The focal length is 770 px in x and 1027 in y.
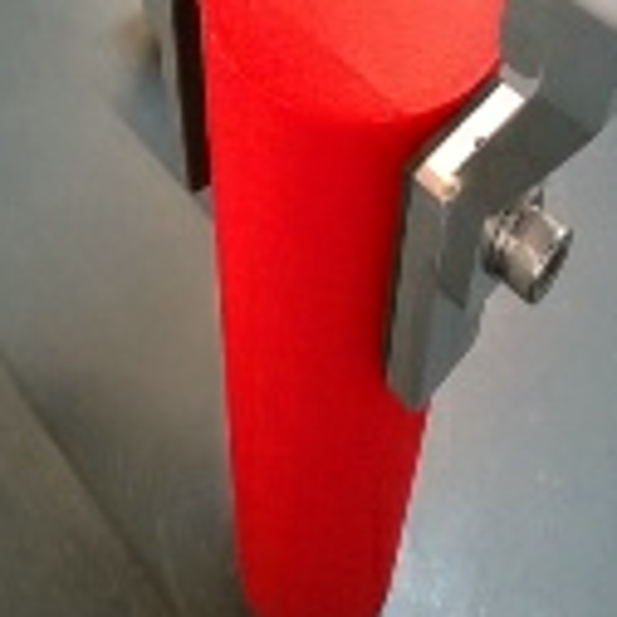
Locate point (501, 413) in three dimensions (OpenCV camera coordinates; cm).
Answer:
(6.7, 2.8, 26.8)

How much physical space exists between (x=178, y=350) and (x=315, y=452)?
0.118 meters

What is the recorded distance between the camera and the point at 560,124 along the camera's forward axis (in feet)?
0.337

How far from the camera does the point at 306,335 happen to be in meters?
0.144

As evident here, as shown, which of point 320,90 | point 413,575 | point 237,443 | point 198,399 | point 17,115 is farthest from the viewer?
point 17,115

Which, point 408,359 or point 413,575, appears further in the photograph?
point 413,575

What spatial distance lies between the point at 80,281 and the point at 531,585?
0.178 meters

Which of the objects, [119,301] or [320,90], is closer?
[320,90]

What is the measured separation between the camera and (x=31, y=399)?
0.851 feet

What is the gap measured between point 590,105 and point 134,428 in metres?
0.190

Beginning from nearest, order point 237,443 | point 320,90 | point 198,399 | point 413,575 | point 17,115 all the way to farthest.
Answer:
1. point 320,90
2. point 237,443
3. point 413,575
4. point 198,399
5. point 17,115

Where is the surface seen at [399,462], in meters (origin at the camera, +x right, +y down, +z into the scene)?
(0.021, 0.027, 0.179)

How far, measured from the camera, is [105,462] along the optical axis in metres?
0.249

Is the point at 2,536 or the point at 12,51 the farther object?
the point at 12,51

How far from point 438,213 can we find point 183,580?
5.97 inches

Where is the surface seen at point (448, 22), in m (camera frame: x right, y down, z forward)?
(0.022, -0.034, 0.126)

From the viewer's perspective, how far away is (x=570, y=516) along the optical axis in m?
0.250

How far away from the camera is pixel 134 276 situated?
0.944ft

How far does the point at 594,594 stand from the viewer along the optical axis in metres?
0.238

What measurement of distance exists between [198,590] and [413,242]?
141 millimetres

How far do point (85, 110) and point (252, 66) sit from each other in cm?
23.0

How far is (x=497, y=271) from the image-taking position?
119 mm

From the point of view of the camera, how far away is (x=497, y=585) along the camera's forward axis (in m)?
0.237
